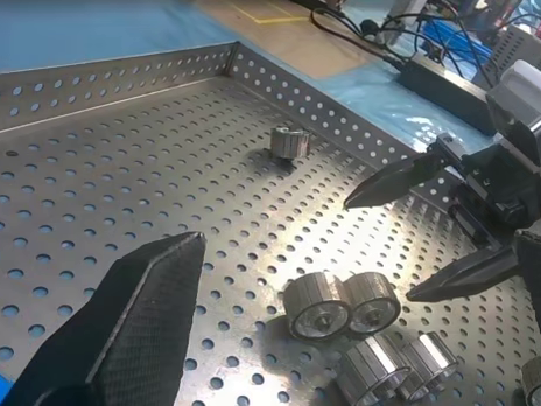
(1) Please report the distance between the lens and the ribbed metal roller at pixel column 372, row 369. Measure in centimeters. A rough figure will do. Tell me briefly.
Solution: Around 21 cm.
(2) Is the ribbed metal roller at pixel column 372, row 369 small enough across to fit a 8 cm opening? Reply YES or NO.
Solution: YES
